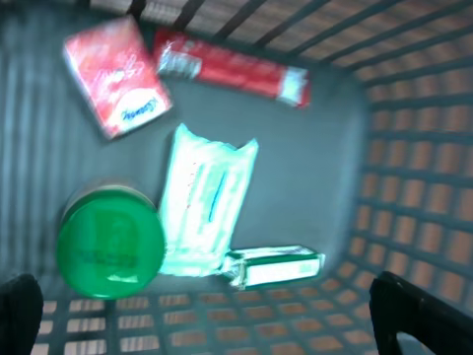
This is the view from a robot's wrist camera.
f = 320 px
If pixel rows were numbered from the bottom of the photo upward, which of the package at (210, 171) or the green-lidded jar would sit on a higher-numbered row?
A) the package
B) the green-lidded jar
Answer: A
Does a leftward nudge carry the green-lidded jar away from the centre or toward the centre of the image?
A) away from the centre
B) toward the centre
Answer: A
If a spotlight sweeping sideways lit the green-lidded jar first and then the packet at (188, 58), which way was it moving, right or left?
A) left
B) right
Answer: B
